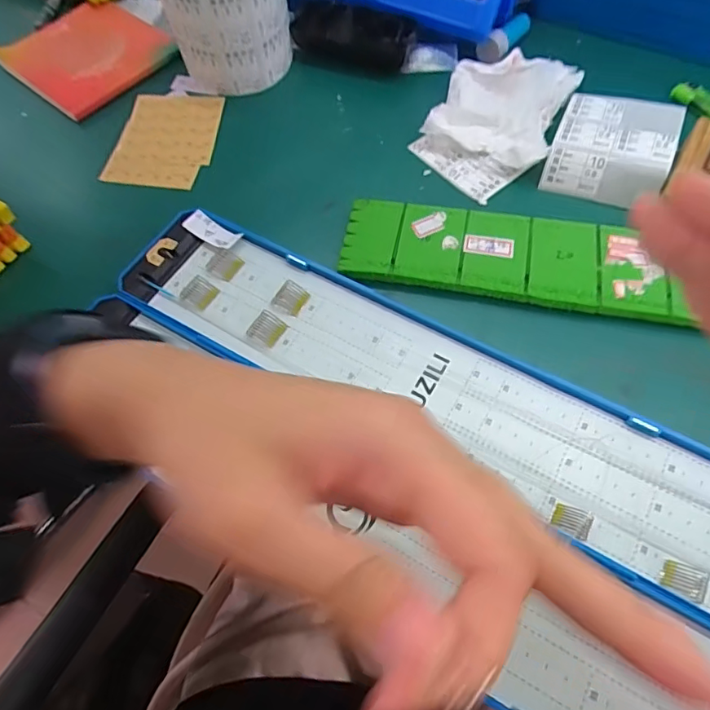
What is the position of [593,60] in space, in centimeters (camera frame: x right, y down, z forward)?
(22.6, -27.7, 48.7)

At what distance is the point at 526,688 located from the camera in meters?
0.24

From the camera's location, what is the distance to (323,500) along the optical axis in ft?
0.40

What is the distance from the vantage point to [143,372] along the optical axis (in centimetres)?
15.0

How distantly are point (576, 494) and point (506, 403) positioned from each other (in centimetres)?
6.5

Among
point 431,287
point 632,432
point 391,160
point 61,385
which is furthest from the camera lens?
point 391,160

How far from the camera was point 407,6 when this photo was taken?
45.7cm

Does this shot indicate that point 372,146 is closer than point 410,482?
No

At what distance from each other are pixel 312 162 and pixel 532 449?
279mm

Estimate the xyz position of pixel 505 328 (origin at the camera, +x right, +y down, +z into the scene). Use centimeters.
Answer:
(10.2, -1.7, 34.4)

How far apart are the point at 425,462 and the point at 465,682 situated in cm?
4.4

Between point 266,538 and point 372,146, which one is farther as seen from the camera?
point 372,146

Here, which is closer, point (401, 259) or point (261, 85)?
point (401, 259)

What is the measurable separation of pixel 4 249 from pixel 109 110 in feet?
0.57

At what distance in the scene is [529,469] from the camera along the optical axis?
0.30m

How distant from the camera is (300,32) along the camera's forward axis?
1.572ft

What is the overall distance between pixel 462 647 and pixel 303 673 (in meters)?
0.36

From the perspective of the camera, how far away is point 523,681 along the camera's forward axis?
246 millimetres

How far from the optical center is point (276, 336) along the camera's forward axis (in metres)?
0.35

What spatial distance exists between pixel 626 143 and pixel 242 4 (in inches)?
12.33

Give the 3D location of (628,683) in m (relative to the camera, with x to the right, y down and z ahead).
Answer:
(0.135, 0.161, 0.246)

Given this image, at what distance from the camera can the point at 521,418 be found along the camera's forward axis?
311 mm

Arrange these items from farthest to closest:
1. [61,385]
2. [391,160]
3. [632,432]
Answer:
[391,160]
[632,432]
[61,385]
